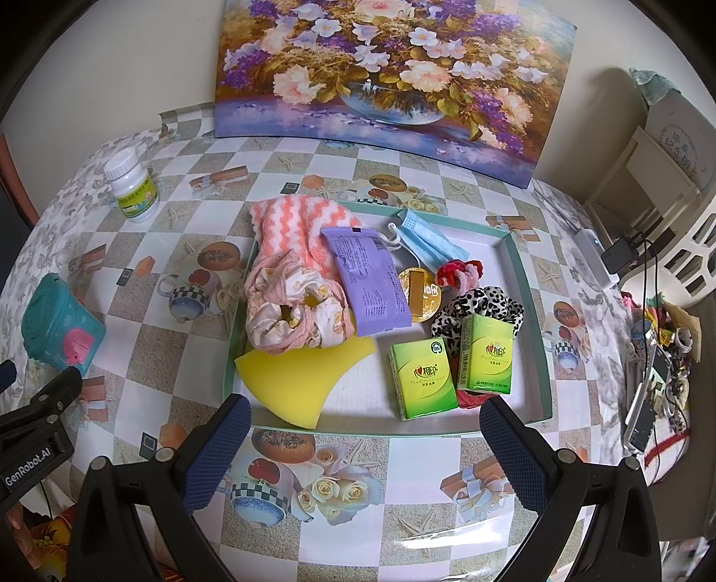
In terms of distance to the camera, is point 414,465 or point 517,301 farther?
point 517,301

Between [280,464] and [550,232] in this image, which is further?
[550,232]

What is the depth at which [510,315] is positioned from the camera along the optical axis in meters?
0.239

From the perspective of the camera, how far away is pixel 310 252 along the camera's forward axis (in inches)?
9.30

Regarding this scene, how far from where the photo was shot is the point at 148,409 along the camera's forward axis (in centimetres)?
18.8

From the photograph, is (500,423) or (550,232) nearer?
(500,423)

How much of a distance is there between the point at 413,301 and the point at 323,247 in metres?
0.095

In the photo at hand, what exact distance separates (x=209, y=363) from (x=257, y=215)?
0.149 meters

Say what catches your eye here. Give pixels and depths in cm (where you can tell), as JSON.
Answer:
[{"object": "red scrunchie", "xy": [457, 271], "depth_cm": 23.8}, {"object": "leopard scrunchie", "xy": [479, 309], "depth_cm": 24.1}, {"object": "shallow green-rimmed tray", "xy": [524, 287], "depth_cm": 27.8}, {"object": "purple packet", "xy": [367, 282], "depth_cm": 22.4}, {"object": "pink-and-white fuzzy cloth", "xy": [291, 224], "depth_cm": 23.8}, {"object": "flower painting", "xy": [394, 76]}]

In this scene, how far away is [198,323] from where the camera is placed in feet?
0.769

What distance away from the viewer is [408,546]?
17.1 cm

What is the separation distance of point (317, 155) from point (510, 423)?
420 millimetres

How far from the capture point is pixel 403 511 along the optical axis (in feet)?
0.612

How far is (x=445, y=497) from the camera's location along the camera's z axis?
0.195m

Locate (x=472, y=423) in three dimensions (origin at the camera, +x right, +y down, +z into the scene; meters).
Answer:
(0.101, 0.100, 0.226)

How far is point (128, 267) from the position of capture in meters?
0.246

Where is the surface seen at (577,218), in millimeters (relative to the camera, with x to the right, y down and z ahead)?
(460, -207, 428)

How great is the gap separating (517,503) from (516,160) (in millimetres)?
518
